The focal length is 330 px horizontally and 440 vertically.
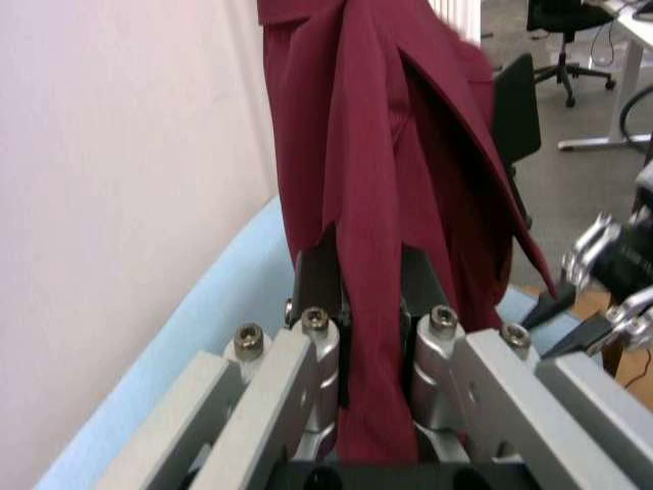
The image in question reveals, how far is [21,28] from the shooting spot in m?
0.415

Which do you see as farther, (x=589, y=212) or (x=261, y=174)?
(x=589, y=212)

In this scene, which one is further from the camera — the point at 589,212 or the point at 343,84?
the point at 589,212

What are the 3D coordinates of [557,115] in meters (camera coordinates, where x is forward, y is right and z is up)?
(2.330, 1.661, 0.696)

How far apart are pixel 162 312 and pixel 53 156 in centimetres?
25.9

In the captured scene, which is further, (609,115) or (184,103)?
(609,115)

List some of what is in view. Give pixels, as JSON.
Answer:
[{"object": "red cloth", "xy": [372, 204]}]

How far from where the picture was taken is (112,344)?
1.709 ft

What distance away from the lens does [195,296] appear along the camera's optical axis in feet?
1.865

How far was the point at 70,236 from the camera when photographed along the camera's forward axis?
0.457 metres

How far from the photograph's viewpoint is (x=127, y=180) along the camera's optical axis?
1.726 ft

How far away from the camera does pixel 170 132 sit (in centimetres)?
60.7

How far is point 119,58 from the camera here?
501 mm

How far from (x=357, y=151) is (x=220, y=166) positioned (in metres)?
0.687

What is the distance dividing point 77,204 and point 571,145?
8.178ft

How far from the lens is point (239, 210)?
818 mm

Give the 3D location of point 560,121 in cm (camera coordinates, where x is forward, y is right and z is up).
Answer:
(226.9, 163.9, 64.6)

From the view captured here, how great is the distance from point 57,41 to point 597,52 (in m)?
3.518
